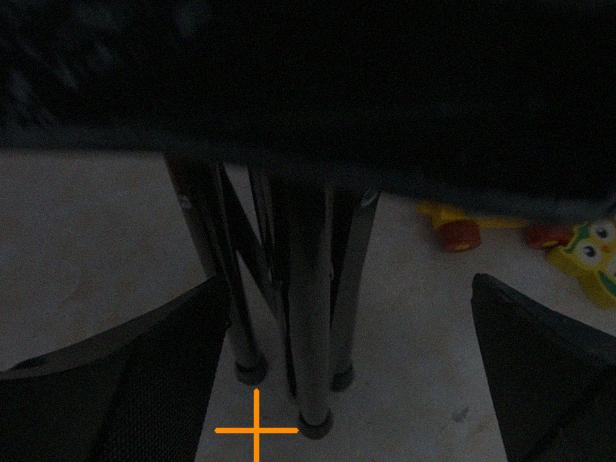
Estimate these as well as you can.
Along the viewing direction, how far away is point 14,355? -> ~25.5 cm
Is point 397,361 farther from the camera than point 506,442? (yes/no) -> yes
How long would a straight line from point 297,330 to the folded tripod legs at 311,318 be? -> ~0.8 cm
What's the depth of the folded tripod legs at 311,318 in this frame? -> ~12.2 cm
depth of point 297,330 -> ~12.7 cm
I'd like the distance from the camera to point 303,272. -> ~10.9 cm
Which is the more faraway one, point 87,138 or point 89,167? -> point 89,167
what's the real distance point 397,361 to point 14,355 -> ~22.4 cm
